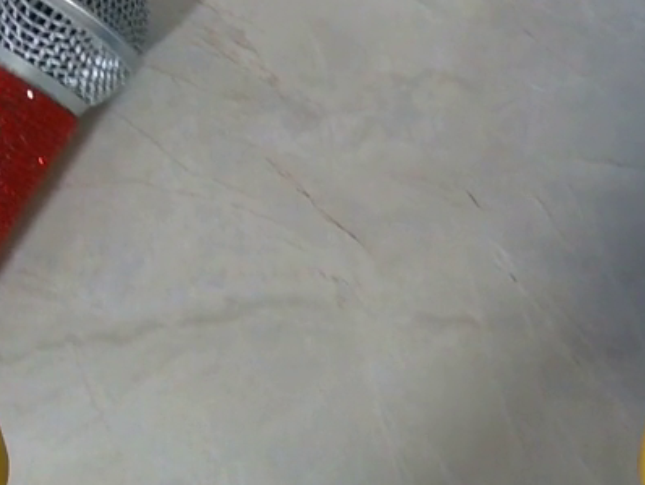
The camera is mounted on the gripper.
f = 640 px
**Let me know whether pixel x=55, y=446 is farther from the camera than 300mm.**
No

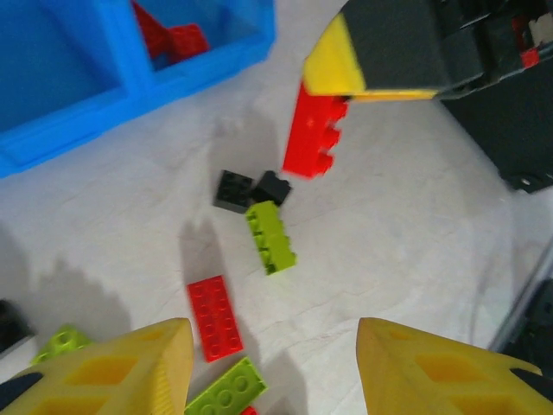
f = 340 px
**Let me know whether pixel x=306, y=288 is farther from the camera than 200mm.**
Yes

